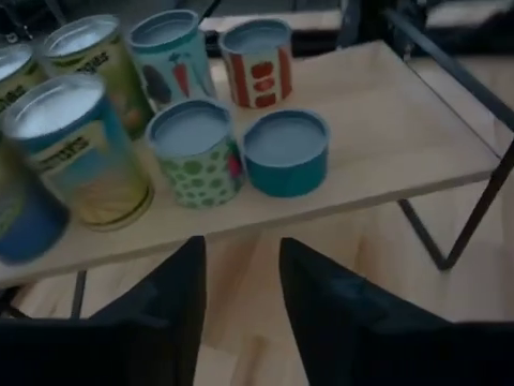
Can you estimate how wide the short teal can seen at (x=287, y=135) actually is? 5.9 cm
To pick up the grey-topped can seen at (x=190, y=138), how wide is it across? Something like 5.4 cm.
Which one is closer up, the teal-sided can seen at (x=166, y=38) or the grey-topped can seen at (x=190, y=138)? That's the grey-topped can.
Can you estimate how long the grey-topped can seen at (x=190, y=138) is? I'd put the grey-topped can seen at (x=190, y=138) at 8.2 cm.
